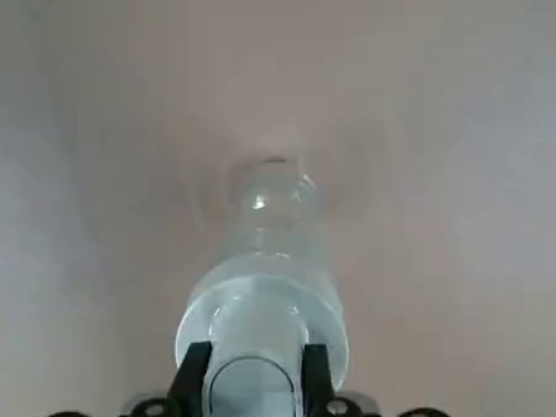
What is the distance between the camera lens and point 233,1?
0.338 m

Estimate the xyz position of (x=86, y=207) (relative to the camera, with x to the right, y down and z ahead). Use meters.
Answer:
(-0.152, -0.001, 0.381)

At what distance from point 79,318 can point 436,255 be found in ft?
0.983

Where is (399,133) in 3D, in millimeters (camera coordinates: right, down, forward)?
(91, -57, 358)

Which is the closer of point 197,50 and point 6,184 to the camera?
point 197,50

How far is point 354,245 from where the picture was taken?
383mm

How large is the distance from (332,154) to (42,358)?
0.303 metres

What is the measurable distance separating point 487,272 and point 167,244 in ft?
0.849

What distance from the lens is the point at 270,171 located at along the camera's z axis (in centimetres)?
36.9

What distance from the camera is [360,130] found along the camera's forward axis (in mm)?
359

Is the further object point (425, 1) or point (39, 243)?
point (39, 243)

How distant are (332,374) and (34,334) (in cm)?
33.8

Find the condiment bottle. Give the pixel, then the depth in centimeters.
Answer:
(259, 267), 16.8 centimeters

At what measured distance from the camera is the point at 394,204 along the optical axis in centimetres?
37.3

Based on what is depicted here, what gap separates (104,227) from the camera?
385 mm

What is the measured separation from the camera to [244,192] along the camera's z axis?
1.225 feet

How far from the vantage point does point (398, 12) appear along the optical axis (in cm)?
33.6

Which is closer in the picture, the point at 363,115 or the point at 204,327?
the point at 204,327
